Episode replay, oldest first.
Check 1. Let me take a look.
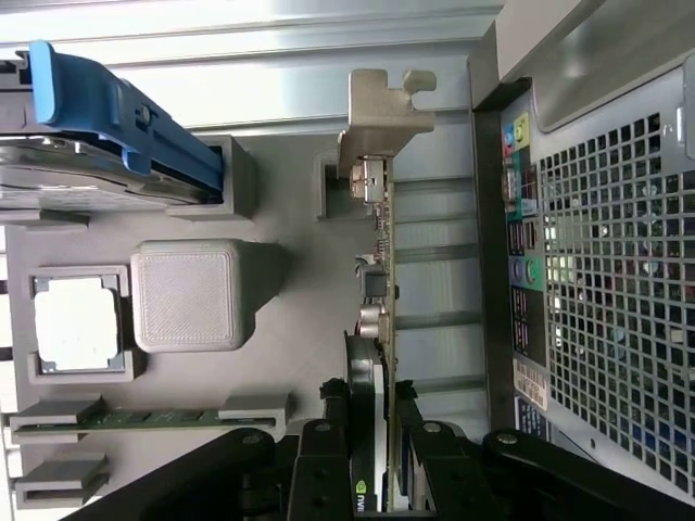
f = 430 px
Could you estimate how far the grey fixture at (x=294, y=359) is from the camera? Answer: 25.2 centimeters
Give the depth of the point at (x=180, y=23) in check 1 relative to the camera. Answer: 24.7 centimeters
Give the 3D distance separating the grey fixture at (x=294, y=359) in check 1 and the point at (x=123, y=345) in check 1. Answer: 9.5 centimeters
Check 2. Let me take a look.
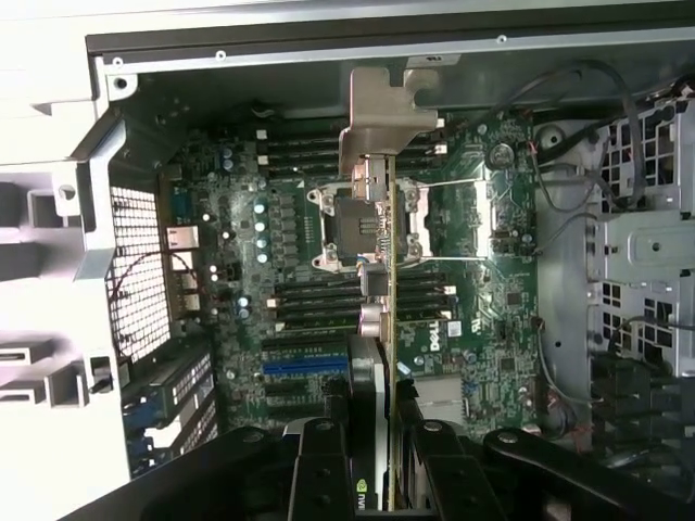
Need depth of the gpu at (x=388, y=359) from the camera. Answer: 14.7 centimeters
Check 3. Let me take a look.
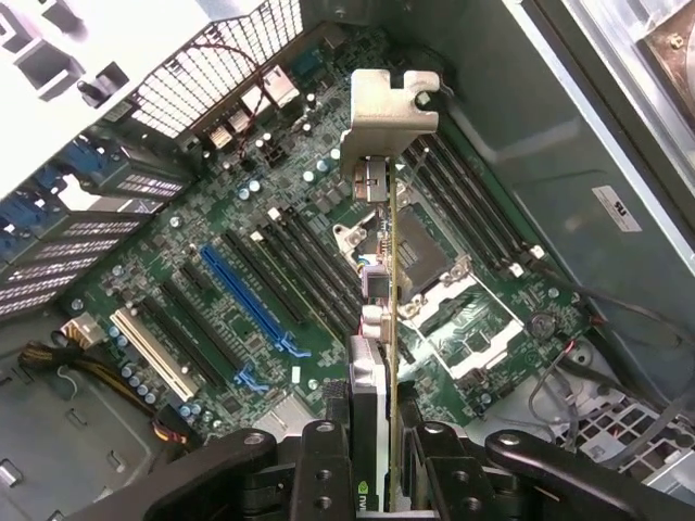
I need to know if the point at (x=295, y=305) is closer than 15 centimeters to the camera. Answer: no
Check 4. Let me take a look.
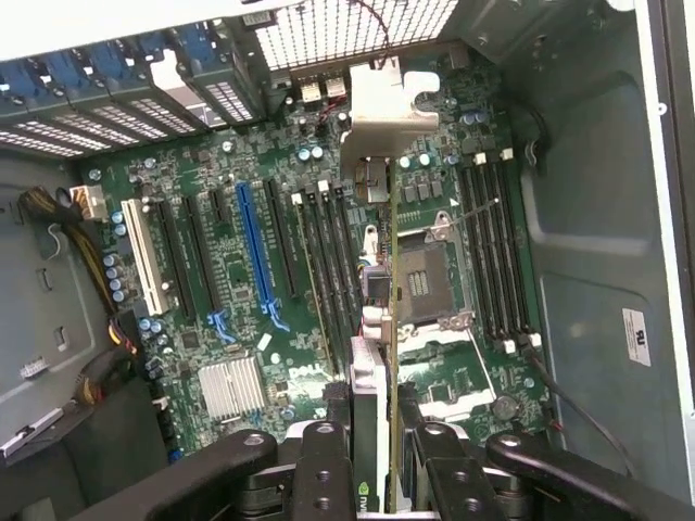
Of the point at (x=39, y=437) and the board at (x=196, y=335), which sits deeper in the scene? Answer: the board at (x=196, y=335)
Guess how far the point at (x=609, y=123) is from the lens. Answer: 21.8 centimeters
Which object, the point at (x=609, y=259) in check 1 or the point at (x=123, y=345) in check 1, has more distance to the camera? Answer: the point at (x=123, y=345) in check 1
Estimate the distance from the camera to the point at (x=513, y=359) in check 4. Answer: 34.2 centimeters
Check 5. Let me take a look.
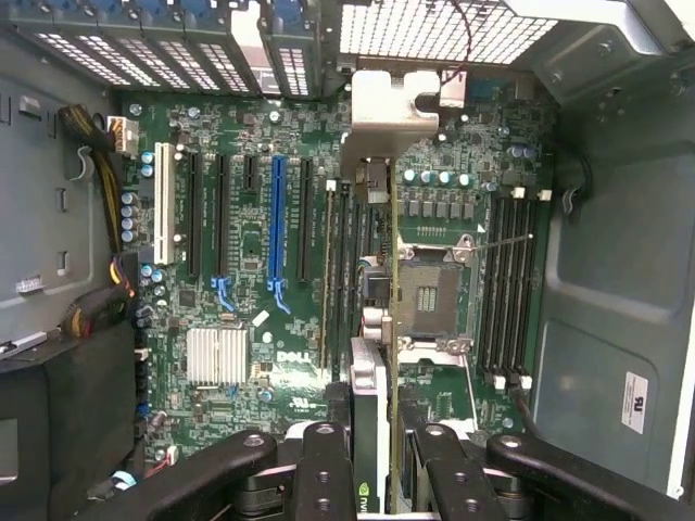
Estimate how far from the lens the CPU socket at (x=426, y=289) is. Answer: 32.7 centimeters
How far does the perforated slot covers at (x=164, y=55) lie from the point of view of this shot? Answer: 23.4 centimeters
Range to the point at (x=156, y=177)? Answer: 29.7 centimeters
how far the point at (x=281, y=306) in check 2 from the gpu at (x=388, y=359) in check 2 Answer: 22.2 centimeters
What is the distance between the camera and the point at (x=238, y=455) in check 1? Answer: 9.3 centimeters
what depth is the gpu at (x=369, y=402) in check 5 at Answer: 12.9 centimeters
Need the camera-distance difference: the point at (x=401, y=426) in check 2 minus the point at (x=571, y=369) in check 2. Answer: -27.2 centimeters
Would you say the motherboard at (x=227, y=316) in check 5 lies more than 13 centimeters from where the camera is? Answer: yes
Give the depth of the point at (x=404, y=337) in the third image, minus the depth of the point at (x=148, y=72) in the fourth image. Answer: 13.1 centimeters
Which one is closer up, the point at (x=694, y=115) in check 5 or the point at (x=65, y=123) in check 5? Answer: the point at (x=694, y=115) in check 5
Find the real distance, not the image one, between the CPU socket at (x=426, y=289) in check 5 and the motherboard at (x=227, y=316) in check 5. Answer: 15.2 centimeters
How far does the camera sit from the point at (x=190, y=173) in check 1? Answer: 16.5 centimeters
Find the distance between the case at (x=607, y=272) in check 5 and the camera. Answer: 26.2 centimeters
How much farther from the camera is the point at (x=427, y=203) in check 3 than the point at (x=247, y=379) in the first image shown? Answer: 7.6 centimeters
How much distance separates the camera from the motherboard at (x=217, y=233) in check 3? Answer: 32.5 centimeters
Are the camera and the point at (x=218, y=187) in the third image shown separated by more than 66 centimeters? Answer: no
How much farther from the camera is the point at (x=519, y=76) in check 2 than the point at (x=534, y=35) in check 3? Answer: 10.1 centimeters
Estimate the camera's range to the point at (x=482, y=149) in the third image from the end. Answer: 32.1 centimeters
